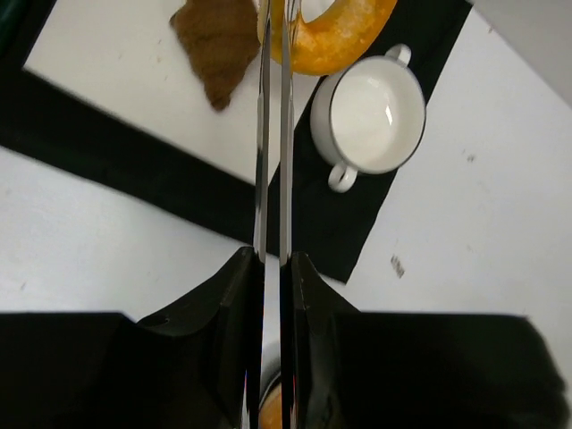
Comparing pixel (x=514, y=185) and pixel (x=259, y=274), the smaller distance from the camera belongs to pixel (x=259, y=274).
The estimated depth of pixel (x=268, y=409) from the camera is 37.1 centimetres.
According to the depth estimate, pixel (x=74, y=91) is 27.8 centimetres from the camera.
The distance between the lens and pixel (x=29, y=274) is 29.8 centimetres.
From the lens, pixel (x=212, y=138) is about 31.7 centimetres away.
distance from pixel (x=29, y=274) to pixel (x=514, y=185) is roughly 57.1 centimetres
